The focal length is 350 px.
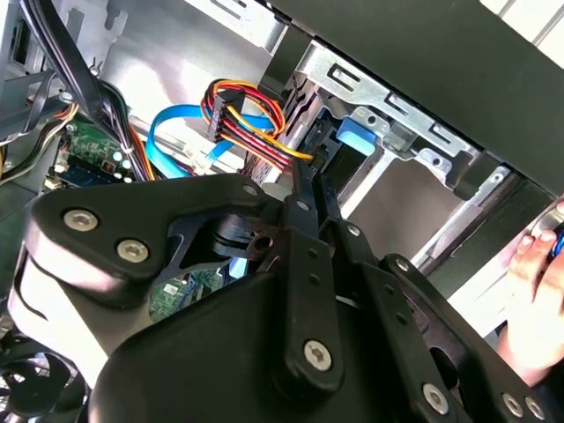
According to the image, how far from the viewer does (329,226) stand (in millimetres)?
129

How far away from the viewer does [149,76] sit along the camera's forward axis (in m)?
0.29

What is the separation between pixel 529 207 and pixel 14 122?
28.4 cm

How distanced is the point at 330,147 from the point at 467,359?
9.7 cm

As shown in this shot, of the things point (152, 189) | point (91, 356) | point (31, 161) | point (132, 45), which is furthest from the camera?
point (31, 161)

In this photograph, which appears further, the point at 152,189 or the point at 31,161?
the point at 31,161

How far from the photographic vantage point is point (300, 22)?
114 millimetres

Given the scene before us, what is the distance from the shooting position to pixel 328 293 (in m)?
0.08

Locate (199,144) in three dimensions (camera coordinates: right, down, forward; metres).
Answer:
(-0.062, -0.049, 0.266)

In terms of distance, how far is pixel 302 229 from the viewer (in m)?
0.11

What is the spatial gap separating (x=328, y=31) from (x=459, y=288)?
0.13 m

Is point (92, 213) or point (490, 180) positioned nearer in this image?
point (92, 213)

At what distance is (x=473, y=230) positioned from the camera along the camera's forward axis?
0.501 feet

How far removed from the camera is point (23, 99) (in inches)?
8.40

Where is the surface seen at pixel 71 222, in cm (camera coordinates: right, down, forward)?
(-4.3, 0.3, 7.1)

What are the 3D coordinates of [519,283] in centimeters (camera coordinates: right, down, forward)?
(24.7, 7.7, 35.8)

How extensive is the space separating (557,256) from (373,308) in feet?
1.10

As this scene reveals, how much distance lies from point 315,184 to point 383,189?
142 millimetres

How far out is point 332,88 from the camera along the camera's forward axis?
0.422 feet

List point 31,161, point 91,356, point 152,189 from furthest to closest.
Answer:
point 31,161 → point 152,189 → point 91,356

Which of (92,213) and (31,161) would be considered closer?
(92,213)

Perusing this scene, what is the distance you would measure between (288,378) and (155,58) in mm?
285

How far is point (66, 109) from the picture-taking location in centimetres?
26.3
